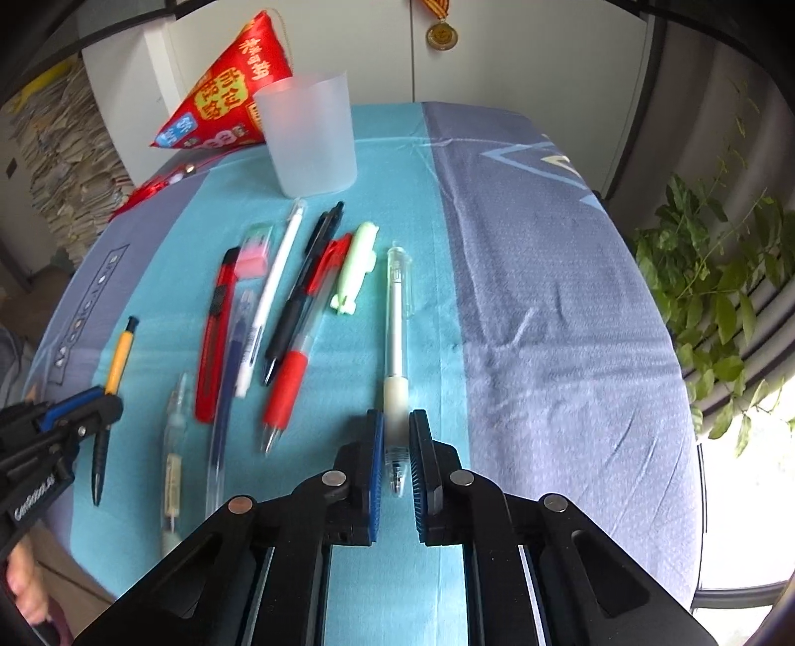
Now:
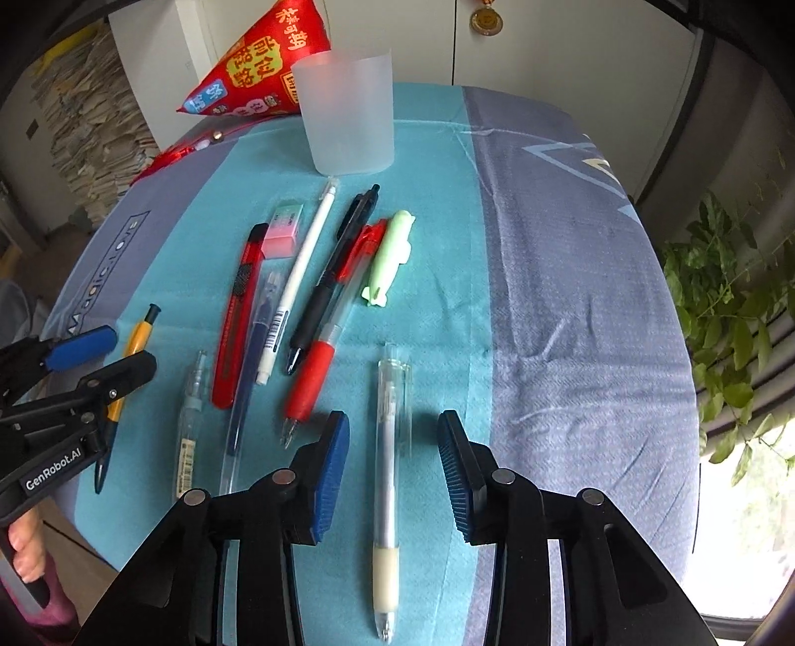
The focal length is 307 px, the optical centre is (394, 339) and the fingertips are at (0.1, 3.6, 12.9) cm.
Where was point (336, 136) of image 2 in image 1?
[300, 159]
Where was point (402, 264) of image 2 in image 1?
[368, 272]
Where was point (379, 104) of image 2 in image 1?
[339, 124]
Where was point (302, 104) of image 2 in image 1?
[266, 131]
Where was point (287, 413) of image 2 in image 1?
[266, 421]
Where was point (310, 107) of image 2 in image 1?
[274, 133]
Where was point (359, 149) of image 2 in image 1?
[323, 169]
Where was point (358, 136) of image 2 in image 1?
[321, 157]
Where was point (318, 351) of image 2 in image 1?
[292, 361]
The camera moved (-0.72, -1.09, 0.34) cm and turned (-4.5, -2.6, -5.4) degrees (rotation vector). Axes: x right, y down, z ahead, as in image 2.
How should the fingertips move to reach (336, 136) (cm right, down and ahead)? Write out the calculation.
Same point in image 1: (300, 159)
Lens distortion: too large to triangulate
Depth by eye: about 18.0 cm
Right of the camera: about -4.1 cm
Down from the camera: about -14.4 cm
From the fingertips = (right, down, depth) - fingertips = (-4.1, -14.4, 18.0) - (0.1, 3.6, 12.9) = (-4.2, -18.0, 5.1) cm
Is that point where the fingertips would close? no
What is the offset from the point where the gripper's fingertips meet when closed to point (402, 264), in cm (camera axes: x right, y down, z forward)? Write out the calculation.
Same point in image 1: (368, 272)
Lens distortion: small
With the camera's turn undone = (368, 272) rotated by (4.5, 2.6, 5.4) degrees = (389, 245)
Parallax in y = 245 - 264 = -19 px
Pixels from centre = 245 - 339 = -94 px
Depth = (focal length * move down - pixels from centre * move ahead) / parallax = (307 * (-1.09) - (-94) * 0.34) / (-19) = (-334.63 - (-31.96)) / (-19) = -302.67 / (-19) = 15.9 cm
Right of the camera = (x - centre x) * depth / focal length = (402 - 394) * 15.9 / 307 = 0.4 cm
Down from the camera = (y - centre y) * depth / focal length = (264 - 339) * 15.9 / 307 = -3.9 cm
From the fingertips = (right, down, depth) - fingertips = (0.4, -3.9, 15.9) - (0.1, 3.6, 12.9) = (0.3, -7.5, 3.0) cm
Is that point where the fingertips would close? no
